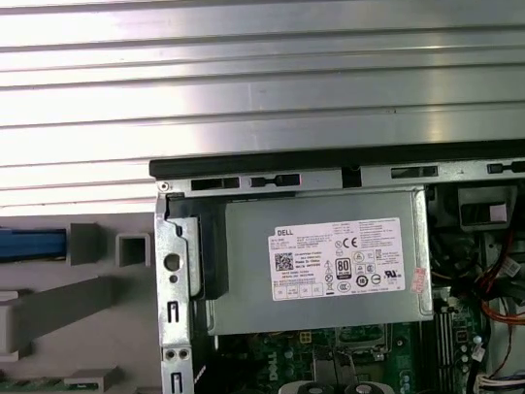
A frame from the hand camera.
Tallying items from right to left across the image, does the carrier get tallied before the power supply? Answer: no
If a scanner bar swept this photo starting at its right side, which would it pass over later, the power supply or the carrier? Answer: the carrier
